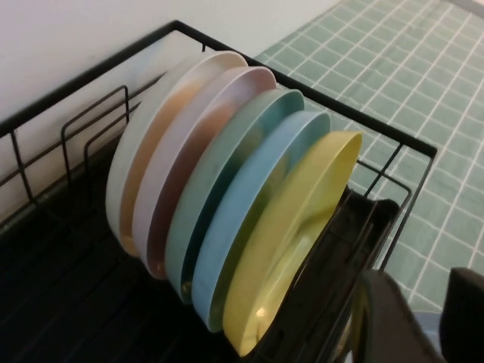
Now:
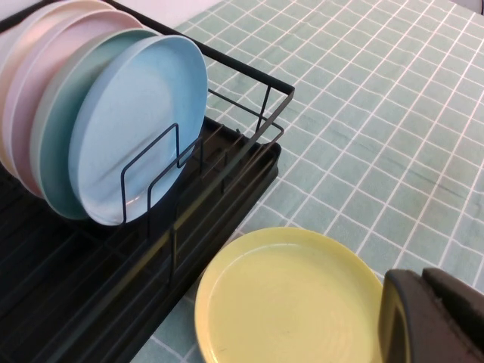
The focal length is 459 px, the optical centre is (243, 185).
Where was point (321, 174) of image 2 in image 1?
[435, 233]
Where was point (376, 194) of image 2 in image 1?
out of view
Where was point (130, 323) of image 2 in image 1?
out of view
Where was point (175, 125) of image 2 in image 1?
hidden
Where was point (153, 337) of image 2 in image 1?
out of view
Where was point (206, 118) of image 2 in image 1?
hidden
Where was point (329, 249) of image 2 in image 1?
hidden
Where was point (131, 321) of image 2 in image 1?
out of view
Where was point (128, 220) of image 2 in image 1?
hidden
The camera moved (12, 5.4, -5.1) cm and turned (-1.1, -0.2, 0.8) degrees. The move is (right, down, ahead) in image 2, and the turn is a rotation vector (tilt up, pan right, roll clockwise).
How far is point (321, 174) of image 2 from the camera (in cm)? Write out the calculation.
Match in image 1: (435, 233)
Lens distortion: small
Corrected for the turn = (435, 233) rotated by (1.1, 0.2, -0.8) degrees = (437, 221)
Disparity in x = 437 - 321 = 116 px
Pixels from centre = 437 - 243 = 194 px
Depth = (focal length × move right - pixels from centre × move ahead) / disparity = (459 × 12 - 194 × (-5.1)) / 116 = (5508 - (-989.4)) / 116 = 6497.4 / 116 = 56.0 cm
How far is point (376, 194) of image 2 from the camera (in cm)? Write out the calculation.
Match in image 1: out of view, so can't triangulate
Depth by eye ≈ 55.6 cm
